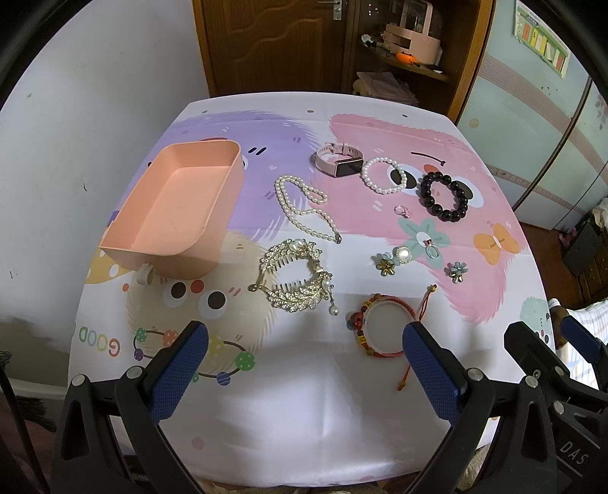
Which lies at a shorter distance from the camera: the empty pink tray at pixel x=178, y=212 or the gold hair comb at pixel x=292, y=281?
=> Between the empty pink tray at pixel x=178, y=212 and the gold hair comb at pixel x=292, y=281, the one closer to the camera is the gold hair comb.
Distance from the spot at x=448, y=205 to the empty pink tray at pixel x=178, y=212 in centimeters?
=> The direct distance between the empty pink tray at pixel x=178, y=212 and the spot at x=448, y=205 works out to 36.5 centimeters.
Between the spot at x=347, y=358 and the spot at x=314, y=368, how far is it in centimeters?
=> The distance from the spot at x=314, y=368 to the spot at x=347, y=358 is 3.0 centimeters.
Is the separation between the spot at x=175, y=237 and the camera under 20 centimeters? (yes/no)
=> No.
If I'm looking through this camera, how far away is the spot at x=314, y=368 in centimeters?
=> The estimated depth of the spot at x=314, y=368 from the camera is 18.4 centimeters.
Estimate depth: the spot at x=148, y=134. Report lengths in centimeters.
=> The spot at x=148, y=134 has a depth from the camera of 75.5 centimeters.
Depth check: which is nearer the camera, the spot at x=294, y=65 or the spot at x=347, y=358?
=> Measured from the camera, the closer of the spot at x=294, y=65 and the spot at x=347, y=358 is the spot at x=347, y=358.
